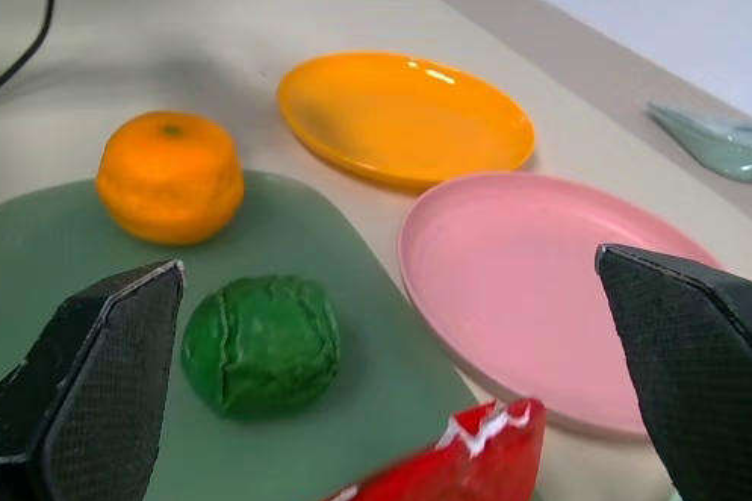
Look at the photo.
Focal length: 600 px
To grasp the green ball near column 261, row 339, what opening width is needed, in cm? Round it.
About 6 cm.

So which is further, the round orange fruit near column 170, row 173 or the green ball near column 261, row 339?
The round orange fruit is the more distant one.

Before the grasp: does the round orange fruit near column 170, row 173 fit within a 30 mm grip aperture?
no

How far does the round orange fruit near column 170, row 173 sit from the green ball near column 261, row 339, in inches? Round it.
My estimate is 4 in.

